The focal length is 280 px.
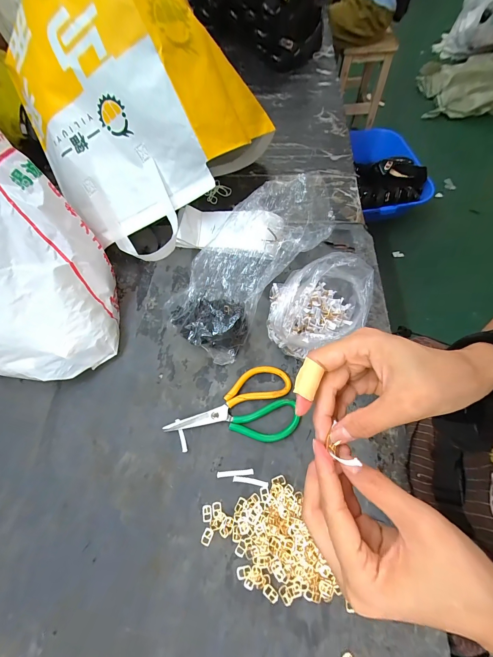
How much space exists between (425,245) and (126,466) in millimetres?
1669

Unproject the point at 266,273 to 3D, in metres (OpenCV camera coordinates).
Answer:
(0.032, -0.088, 0.446)

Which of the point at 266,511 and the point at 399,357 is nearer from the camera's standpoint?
the point at 399,357

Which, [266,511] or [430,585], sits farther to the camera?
[266,511]

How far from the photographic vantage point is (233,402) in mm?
416

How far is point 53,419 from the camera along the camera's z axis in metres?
0.430

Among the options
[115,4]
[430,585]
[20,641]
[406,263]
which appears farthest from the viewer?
[406,263]

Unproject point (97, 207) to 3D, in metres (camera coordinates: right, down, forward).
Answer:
(-0.259, -0.210, 0.485)

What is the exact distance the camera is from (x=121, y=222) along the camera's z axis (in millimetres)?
495

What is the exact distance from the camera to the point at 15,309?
388 mm

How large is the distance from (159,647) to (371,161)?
6.049 feet

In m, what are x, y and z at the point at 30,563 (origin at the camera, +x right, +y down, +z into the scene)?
(-0.274, 0.297, 0.352)

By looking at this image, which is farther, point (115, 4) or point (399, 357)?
point (115, 4)

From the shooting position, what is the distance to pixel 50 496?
0.385 m

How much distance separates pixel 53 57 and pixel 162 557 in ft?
2.349

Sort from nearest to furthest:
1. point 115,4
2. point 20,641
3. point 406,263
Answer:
point 20,641
point 115,4
point 406,263

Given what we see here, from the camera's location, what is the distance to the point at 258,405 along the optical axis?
420mm

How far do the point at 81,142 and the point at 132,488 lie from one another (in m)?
0.543

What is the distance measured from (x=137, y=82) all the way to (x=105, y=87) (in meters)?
0.054

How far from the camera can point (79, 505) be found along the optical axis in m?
0.378

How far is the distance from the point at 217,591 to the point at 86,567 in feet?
0.548

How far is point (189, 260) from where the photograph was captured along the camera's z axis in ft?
1.733

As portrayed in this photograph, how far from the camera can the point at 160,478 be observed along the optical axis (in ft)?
1.274
